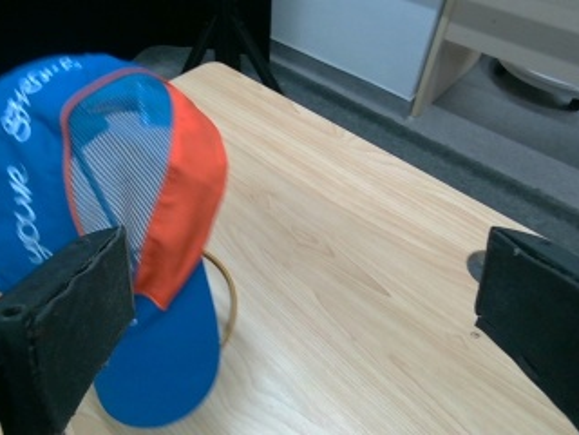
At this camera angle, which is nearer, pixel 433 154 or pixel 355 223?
pixel 355 223

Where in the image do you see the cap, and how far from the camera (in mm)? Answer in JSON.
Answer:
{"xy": [71, 182], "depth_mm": 183}

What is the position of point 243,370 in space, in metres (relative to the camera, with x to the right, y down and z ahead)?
(-0.042, 0.137, 0.351)

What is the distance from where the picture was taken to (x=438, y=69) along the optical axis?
150.7 centimetres

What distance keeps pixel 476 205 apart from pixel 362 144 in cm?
17.0

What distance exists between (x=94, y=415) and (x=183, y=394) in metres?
0.14

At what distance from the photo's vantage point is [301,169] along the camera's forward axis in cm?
52.5

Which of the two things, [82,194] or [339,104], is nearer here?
[82,194]

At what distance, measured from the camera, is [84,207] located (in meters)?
0.19

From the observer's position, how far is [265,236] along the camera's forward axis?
0.45 meters

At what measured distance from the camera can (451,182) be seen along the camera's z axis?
54.48 inches

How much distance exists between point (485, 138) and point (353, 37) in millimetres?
641

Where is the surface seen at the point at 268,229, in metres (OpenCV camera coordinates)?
(-0.025, 0.014, 0.457)

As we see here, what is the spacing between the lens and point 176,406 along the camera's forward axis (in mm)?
244

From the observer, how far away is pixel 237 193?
1.616ft

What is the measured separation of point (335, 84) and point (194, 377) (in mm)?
1641

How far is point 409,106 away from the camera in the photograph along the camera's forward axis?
5.152ft

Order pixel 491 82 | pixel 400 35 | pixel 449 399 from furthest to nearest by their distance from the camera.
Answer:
1. pixel 491 82
2. pixel 400 35
3. pixel 449 399
